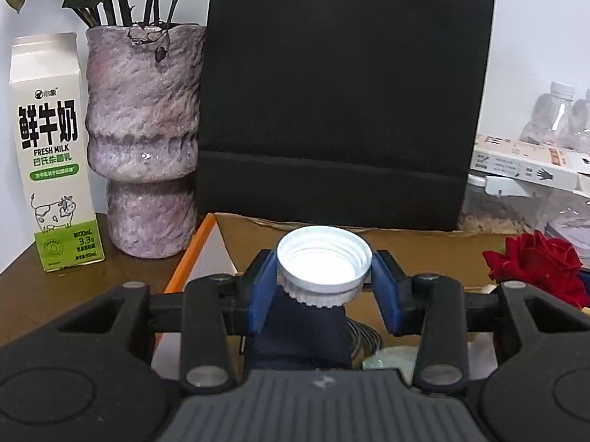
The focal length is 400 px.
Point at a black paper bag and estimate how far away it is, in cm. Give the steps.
Location: (349, 84)
Endpoints: (202, 71), (482, 98)
Apparent size = sqrt((482 - 202)^2 + (98 - 71)^2) = 281 px
True size: about 25.0 cm
Depth = focal length * true size / apparent size = 400 * 25.0 / 281 = 35.6 cm
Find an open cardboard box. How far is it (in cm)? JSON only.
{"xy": [413, 244], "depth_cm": 37.3}
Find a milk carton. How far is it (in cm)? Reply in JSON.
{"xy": [55, 153], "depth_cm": 31.2}
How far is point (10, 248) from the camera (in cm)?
51.8
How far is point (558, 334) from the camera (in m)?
0.064
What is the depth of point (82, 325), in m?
0.075
